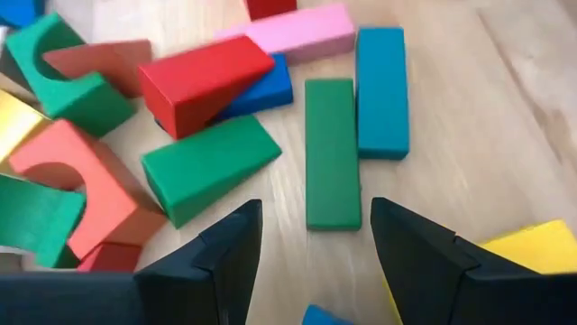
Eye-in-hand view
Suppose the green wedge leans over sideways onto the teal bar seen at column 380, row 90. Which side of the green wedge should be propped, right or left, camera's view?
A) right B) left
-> A
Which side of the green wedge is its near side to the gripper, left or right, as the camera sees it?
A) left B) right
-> B
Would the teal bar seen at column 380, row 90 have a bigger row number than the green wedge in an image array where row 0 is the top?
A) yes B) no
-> B
